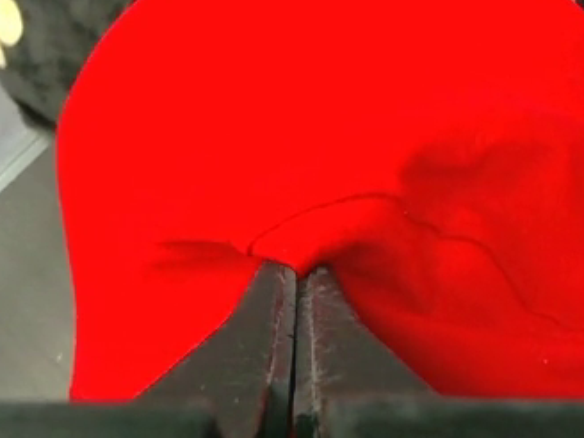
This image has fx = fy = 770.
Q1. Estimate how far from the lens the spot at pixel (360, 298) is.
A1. 0.141 metres.

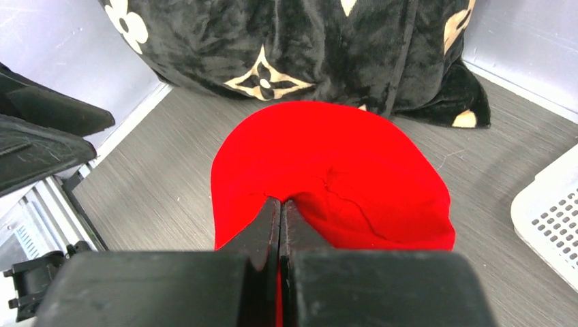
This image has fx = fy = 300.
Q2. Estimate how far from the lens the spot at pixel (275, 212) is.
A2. 0.116 metres.

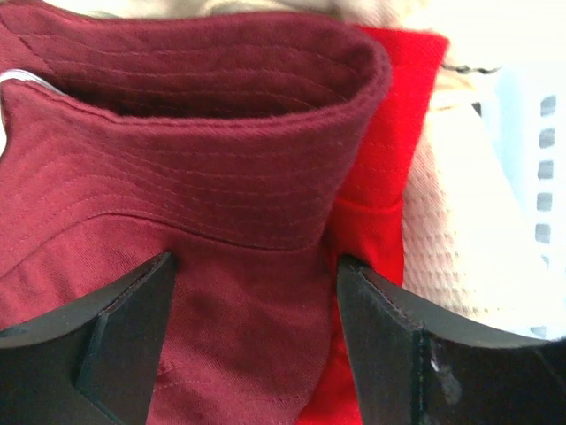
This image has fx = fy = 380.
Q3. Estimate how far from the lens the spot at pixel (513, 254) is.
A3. 0.120 metres.

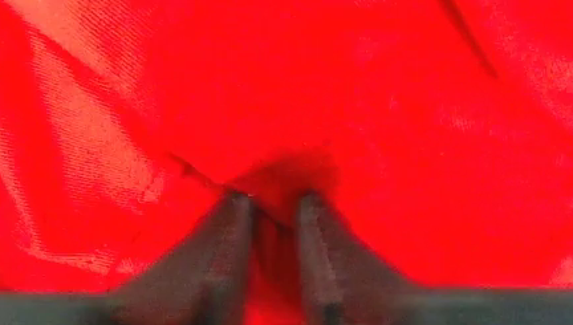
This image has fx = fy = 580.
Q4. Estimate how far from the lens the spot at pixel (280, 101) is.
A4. 0.128 metres.

